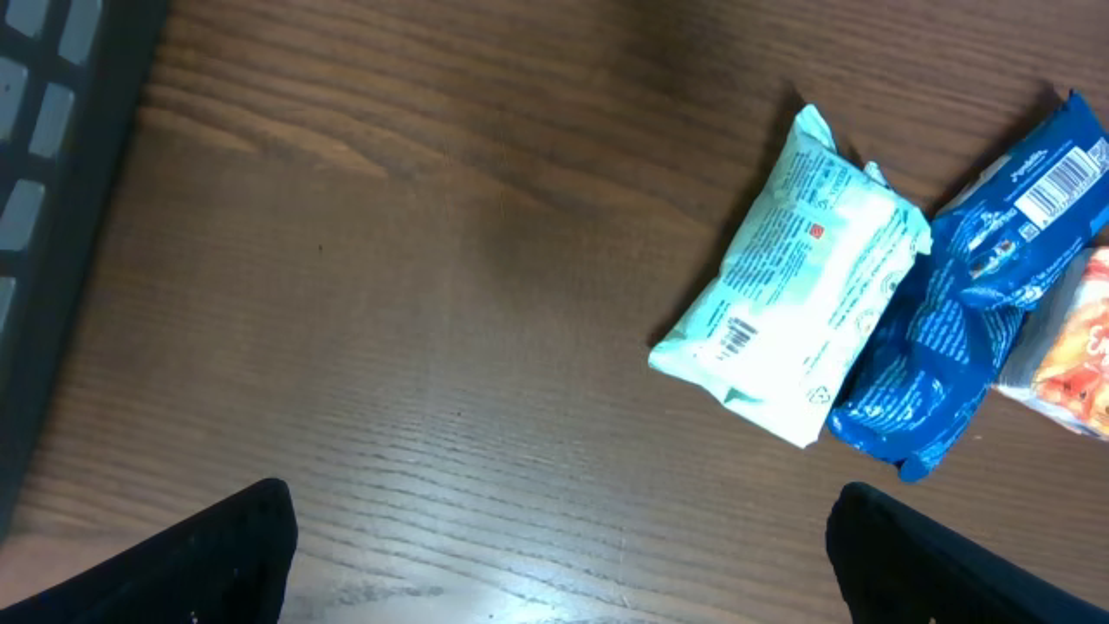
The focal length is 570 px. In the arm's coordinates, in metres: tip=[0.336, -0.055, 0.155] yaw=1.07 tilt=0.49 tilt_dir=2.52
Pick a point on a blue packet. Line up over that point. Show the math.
Blue packet: pixel (1018, 224)
Where the gripper would land: (534, 397)
Offset right in the image ≈ 0.210 m
Offset up in the image ≈ 0.079 m
Image right, in the arm's axes = (cos(yaw), sin(yaw)) = (cos(1.07), sin(1.07)) = (0.480, 0.877)
Image up, in the arm's axes = (-sin(yaw), cos(yaw)) = (-0.877, 0.480)
Move = offset right * image right + offset up * image up = 0.210 * (0.480, 0.877) + 0.079 * (-0.877, 0.480) = (0.032, 0.222) m
New position = tip + move = (0.336, -0.055) + (0.032, 0.222) = (0.368, 0.167) m
Length of the move = sqrt(0.032^2 + 0.222^2) = 0.224 m
Already lined up (within 0.02 m)? 0.224 >= 0.02, so no
